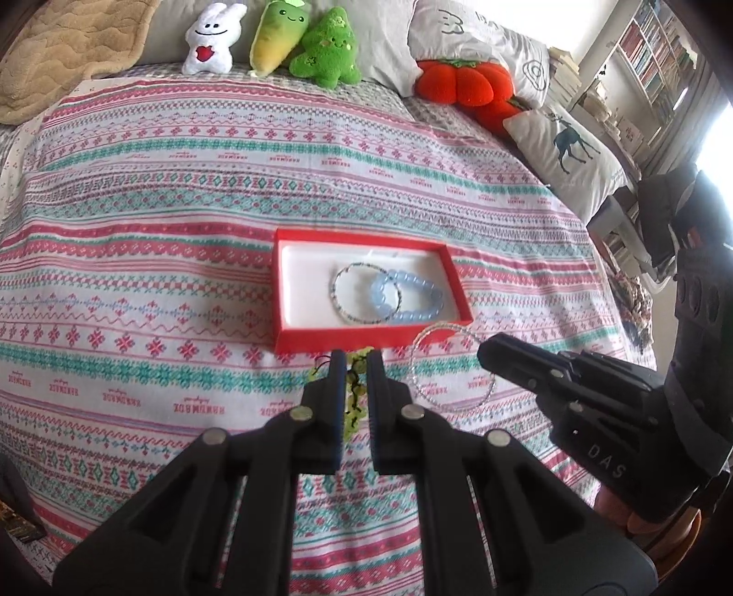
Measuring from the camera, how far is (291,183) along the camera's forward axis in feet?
1.02

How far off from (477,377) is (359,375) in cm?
21.1

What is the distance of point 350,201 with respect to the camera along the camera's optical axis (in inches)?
12.95

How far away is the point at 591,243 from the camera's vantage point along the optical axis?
0.48 meters

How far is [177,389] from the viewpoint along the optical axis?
0.17 metres

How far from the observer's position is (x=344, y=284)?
25.0cm

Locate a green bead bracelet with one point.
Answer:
[354,394]

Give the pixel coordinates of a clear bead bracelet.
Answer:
(451, 366)

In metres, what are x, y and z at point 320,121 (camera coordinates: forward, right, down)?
(0.378, -0.053, -0.258)

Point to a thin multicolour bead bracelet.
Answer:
(364,293)

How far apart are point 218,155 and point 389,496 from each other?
16.93 inches

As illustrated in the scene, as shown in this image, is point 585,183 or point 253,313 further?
point 585,183

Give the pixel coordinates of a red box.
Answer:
(362,342)

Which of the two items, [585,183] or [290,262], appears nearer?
[290,262]

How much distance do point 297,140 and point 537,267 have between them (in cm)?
45.2

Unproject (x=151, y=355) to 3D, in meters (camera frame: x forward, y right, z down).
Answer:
(0.178, -0.162, 0.053)

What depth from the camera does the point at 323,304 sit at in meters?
0.23

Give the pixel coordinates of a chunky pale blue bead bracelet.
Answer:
(410,295)

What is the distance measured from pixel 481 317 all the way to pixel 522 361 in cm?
22.1

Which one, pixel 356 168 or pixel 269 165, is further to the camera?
pixel 356 168

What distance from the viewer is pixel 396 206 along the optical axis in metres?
0.38

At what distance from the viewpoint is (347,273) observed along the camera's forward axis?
0.26 m
